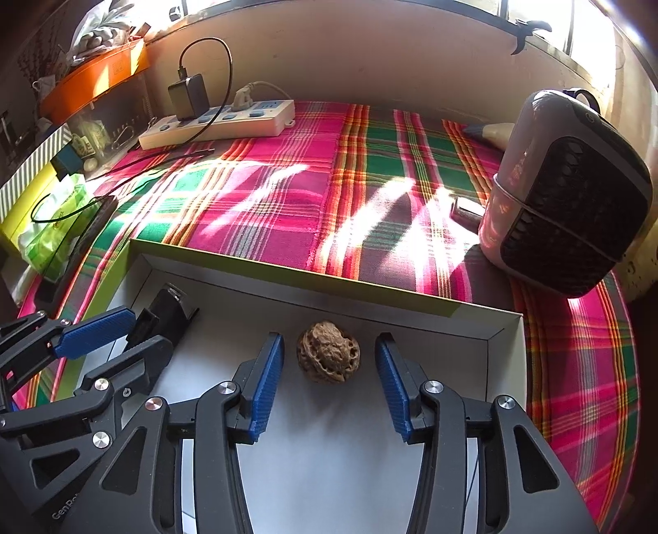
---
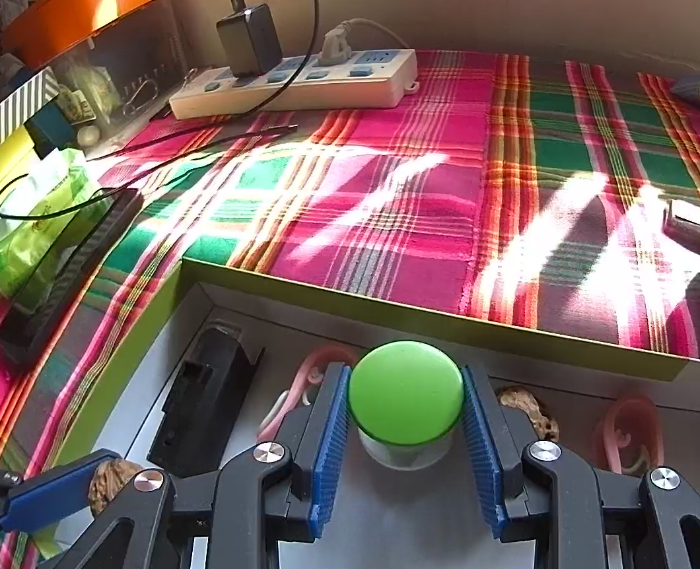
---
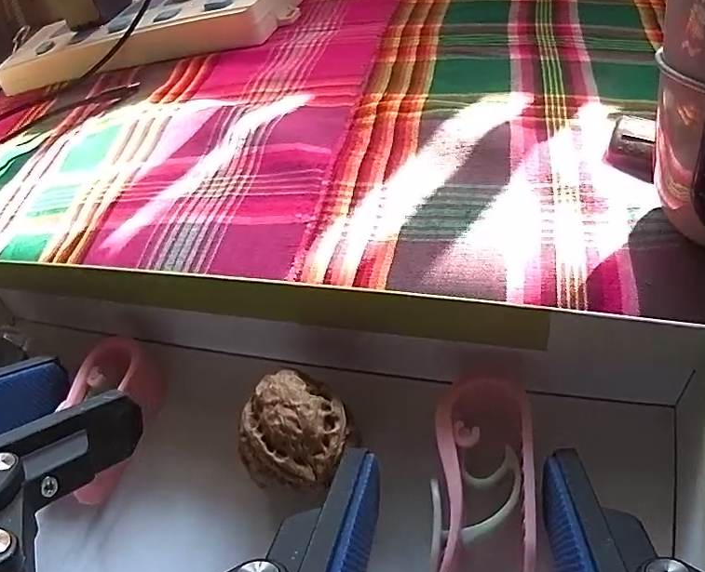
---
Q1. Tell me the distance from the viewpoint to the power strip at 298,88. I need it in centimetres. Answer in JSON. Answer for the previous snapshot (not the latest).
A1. {"estimate_cm": 30.8}

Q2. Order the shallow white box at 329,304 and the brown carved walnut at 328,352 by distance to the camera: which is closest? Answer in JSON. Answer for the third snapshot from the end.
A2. {"estimate": "brown carved walnut"}

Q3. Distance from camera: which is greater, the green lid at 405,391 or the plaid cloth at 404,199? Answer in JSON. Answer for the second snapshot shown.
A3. {"estimate": "plaid cloth"}

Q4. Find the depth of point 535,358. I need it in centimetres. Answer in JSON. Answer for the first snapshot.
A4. {"estimate_cm": 11.7}

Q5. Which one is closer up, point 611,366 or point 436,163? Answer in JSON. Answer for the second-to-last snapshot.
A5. {"estimate": "point 611,366"}

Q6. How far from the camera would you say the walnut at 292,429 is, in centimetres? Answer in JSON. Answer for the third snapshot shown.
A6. {"estimate_cm": 11.9}

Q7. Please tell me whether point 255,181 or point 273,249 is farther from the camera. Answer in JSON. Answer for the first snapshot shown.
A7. {"estimate": "point 255,181"}

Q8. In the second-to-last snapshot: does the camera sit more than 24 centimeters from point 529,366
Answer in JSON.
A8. {"estimate": false}

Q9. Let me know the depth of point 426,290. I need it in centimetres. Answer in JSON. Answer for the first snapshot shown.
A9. {"estimate_cm": 14.7}

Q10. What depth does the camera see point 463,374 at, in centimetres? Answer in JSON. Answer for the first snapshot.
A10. {"estimate_cm": 11.5}

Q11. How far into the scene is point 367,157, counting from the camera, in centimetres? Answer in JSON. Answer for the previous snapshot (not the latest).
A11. {"estimate_cm": 24.7}

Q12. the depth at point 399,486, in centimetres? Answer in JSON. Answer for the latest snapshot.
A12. {"estimate_cm": 13.1}

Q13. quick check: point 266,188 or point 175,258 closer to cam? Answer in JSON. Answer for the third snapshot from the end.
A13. {"estimate": "point 175,258"}

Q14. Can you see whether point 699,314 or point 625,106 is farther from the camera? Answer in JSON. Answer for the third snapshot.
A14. {"estimate": "point 625,106"}

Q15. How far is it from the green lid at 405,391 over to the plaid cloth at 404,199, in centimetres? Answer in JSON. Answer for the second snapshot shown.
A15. {"estimate_cm": 13.1}

